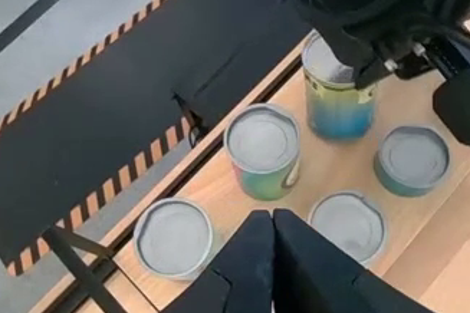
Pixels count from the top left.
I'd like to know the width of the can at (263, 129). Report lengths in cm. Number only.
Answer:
5.8
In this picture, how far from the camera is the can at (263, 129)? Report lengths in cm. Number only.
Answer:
40.2
